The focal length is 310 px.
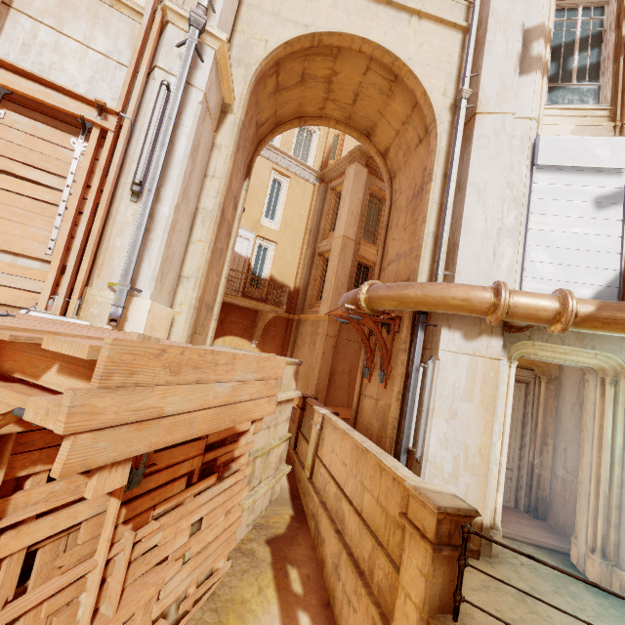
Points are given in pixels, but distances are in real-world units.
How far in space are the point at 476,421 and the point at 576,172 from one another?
16.2ft

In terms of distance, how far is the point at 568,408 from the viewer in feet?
22.0

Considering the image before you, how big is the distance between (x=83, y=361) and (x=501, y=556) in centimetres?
666

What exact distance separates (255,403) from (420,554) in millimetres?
2869

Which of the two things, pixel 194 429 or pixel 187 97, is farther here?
pixel 187 97

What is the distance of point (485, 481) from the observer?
5.02m

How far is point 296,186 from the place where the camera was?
57.6 feet

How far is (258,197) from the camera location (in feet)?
53.5

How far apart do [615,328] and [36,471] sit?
23.2 feet

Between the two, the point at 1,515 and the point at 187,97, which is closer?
the point at 1,515

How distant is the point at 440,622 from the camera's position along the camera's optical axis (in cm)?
344

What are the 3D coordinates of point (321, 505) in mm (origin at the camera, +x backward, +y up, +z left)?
(-7102, -4383, -211)

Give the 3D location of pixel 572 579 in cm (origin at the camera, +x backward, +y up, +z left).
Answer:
(-483, -413, -402)

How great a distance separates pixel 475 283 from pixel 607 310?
72.1 inches

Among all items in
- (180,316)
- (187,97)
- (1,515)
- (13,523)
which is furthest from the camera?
(180,316)

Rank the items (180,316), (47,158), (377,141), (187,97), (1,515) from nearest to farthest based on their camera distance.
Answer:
(1,515) → (47,158) → (187,97) → (180,316) → (377,141)

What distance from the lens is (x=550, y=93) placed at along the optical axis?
6.58 metres

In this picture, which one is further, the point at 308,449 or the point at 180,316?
the point at 308,449

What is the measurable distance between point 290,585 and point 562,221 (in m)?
8.58

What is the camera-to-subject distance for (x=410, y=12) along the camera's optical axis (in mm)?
6805

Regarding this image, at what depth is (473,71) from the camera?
6.71m

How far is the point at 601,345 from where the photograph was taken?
5.23m

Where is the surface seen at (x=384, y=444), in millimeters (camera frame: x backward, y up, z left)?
(-6246, -2645, -1435)
